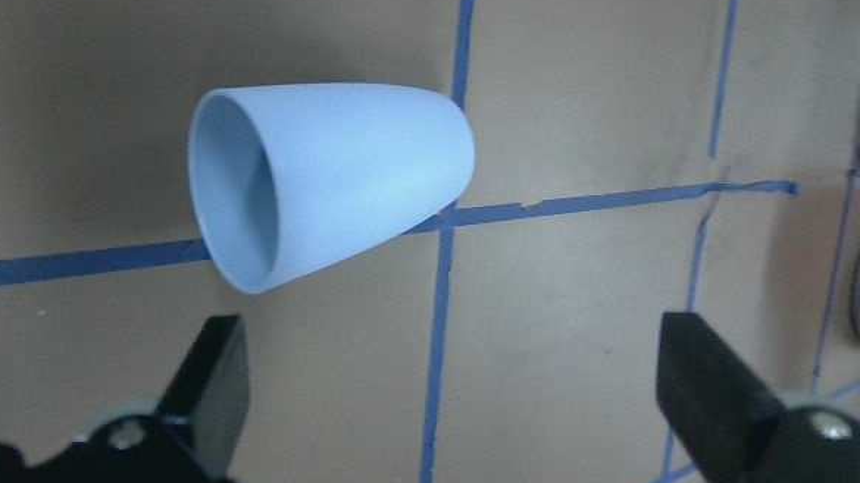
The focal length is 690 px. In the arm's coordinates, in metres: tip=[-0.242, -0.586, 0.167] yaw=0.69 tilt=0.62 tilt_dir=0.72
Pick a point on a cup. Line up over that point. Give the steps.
Cup: pixel (309, 173)
Spot straight below the gripper: (290, 240)
Offset right in the image: about 0.008 m
Offset up in the image: about 0.022 m
Image right, in the arm's axes = (cos(yaw), sin(yaw)) = (cos(0.69), sin(0.69)) = (0.771, 0.637)
Image up, in the arm's axes = (-sin(yaw), cos(yaw)) = (-0.637, 0.771)
Move = offset right * image right + offset up * image up = 0.008 * (0.771, 0.637) + 0.022 * (-0.637, 0.771) = (-0.008, 0.022) m
New position = tip + move = (-0.242, -0.586) + (-0.008, 0.022) = (-0.250, -0.564) m
Length of the move = sqrt((-0.008)^2 + 0.022^2) = 0.023 m
Lined up before the move (within 0.02 m)? 0.023 >= 0.02, so no
